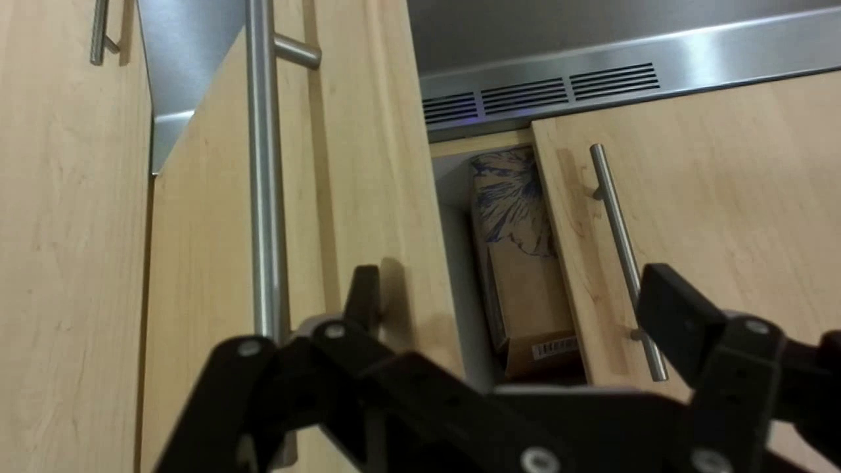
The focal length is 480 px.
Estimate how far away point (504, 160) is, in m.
0.489
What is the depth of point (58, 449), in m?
0.403
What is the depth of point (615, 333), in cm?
41.3
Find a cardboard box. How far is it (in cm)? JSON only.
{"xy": [529, 283], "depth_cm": 45.0}
